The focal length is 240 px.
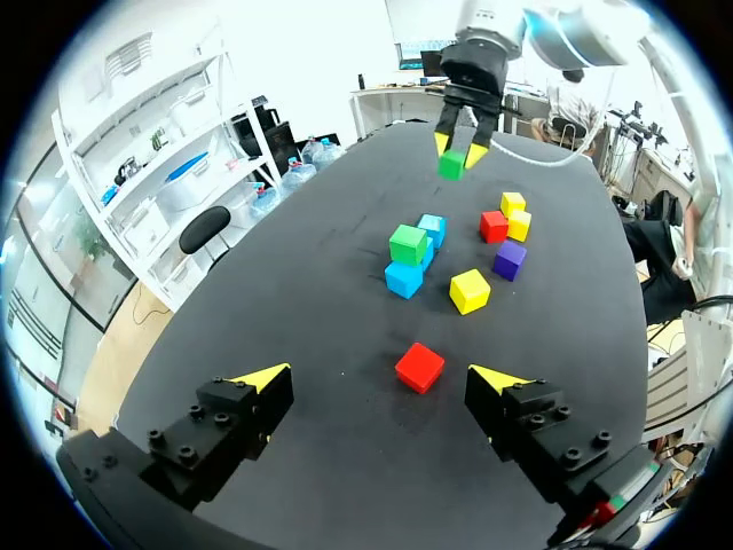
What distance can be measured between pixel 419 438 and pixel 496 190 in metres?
0.401

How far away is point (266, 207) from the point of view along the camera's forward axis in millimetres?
1345

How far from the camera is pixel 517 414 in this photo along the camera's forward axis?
0.057 m

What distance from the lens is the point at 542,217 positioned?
318mm

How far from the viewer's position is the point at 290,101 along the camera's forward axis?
1820 mm

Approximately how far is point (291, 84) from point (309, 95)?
0.909 feet

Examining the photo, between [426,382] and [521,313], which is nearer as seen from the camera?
[426,382]

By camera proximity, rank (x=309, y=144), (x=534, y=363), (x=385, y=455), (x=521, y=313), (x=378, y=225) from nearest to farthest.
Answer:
(x=385, y=455) < (x=534, y=363) < (x=521, y=313) < (x=378, y=225) < (x=309, y=144)

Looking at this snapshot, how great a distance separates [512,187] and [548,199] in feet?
0.242

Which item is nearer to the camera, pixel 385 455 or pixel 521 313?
pixel 385 455

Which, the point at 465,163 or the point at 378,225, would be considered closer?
the point at 465,163

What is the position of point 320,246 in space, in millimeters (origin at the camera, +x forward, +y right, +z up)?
(347, -85, 50)

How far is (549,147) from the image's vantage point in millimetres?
519

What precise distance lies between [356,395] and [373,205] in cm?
30.0

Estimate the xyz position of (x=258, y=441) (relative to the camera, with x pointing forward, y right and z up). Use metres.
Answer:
(0.065, -0.043, -0.059)

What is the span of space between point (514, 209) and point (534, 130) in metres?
2.262

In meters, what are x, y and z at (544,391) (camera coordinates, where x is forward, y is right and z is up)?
(0.059, 0.055, -0.036)

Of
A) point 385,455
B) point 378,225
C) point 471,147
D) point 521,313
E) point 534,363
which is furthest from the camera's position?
point 378,225

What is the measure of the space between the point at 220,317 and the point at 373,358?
0.762 feet

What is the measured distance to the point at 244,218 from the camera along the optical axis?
4.592ft

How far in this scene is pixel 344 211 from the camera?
1.303ft

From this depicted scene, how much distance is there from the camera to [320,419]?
0.633 ft

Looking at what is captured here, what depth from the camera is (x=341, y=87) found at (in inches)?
87.07
